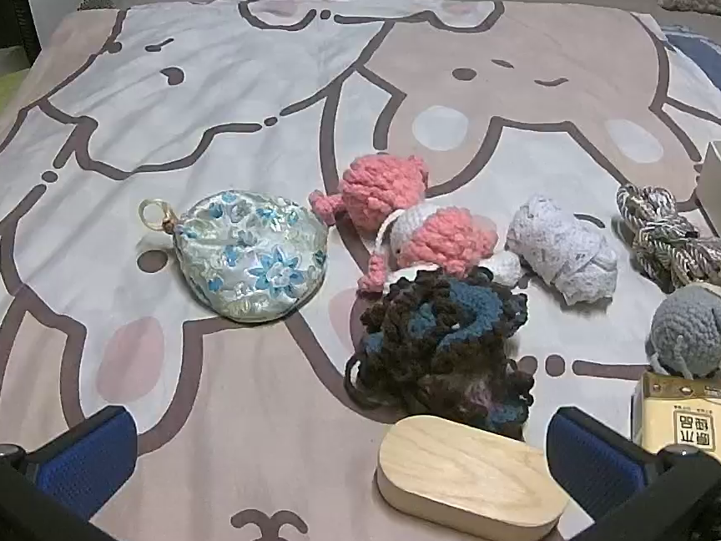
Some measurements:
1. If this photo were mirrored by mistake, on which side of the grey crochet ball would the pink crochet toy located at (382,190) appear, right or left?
Right.
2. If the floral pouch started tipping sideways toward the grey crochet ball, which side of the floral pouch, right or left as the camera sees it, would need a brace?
Right.
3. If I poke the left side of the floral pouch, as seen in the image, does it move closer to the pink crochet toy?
Yes.
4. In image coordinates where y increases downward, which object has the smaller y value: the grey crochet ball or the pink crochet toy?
The pink crochet toy.
